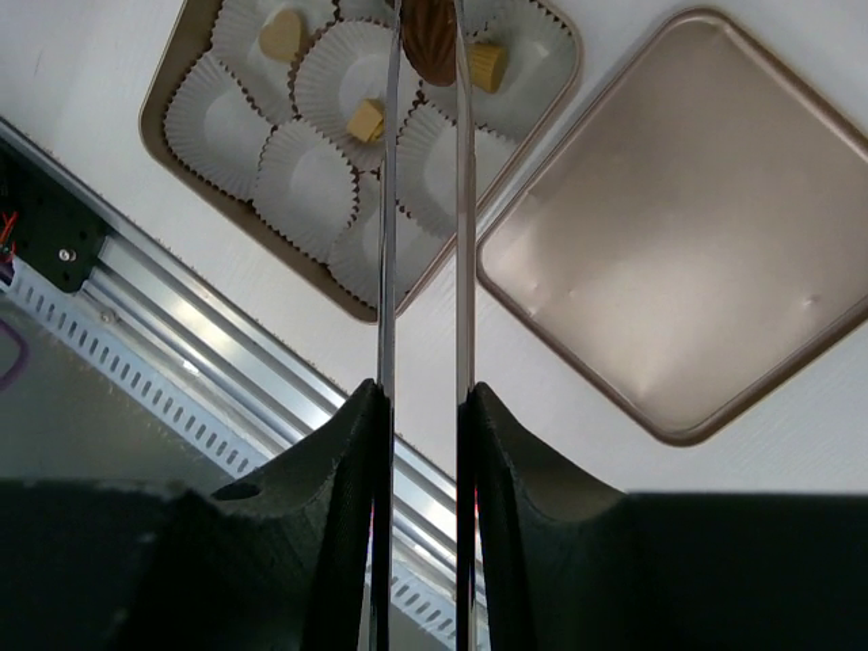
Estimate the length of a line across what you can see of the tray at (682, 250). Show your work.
Actual span ≈ 18.8 cm
Edges: (576, 125), (827, 346)
Span in the image = √((827 - 576)² + (346 - 125)²) = 334 px
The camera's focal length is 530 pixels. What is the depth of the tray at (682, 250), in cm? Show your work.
Distance from the camera = focal length · actual span / span in the image = 530 · 18.8 / 334 = 29.8 cm
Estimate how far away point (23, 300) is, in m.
0.429
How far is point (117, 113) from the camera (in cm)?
35.7
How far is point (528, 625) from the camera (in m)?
0.066
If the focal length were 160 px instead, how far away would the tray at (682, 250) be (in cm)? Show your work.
Distance from the camera = focal length · actual span / span in the image = 160 · 18.8 / 334 = 9.0 cm
